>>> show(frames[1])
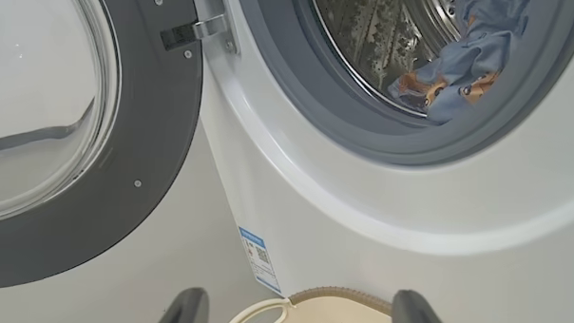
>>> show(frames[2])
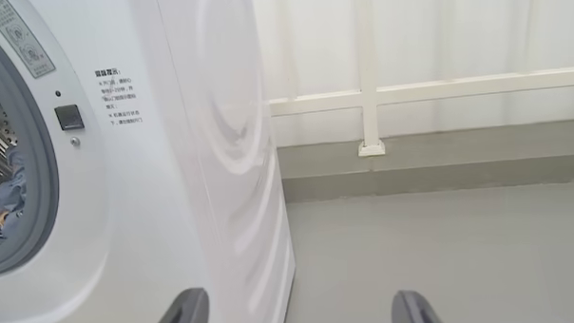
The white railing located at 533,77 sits 128.3 centimetres from the camera.
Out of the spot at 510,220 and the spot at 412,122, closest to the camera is the spot at 510,220.
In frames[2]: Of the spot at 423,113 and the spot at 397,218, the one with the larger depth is the spot at 423,113.
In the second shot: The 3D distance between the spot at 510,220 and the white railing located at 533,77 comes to 42.7 centimetres.
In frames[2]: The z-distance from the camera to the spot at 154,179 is 43.7 centimetres.
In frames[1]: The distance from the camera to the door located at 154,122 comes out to 52.8 centimetres.
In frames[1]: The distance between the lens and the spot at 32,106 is 46.3 centimetres.
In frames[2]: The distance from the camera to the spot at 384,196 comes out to 128.6 centimetres.
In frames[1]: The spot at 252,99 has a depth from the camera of 57.0 centimetres.
